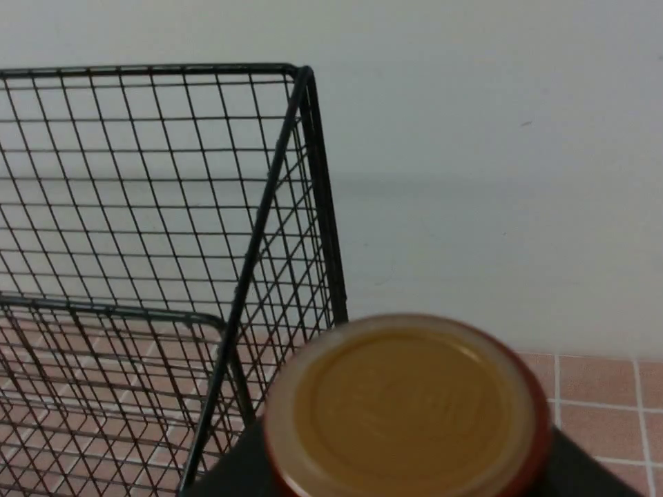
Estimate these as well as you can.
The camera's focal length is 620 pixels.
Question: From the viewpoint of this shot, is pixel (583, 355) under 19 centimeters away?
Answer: no

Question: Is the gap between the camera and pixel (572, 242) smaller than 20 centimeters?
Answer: no

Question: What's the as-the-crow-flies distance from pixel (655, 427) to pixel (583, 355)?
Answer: 7.0 centimeters

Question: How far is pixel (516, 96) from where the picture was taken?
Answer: 33.4 centimeters

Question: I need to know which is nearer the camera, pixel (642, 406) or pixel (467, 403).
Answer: pixel (467, 403)

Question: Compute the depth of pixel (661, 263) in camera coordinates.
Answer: 37.0 centimeters

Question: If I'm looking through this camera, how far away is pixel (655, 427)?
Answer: 37.5 centimeters

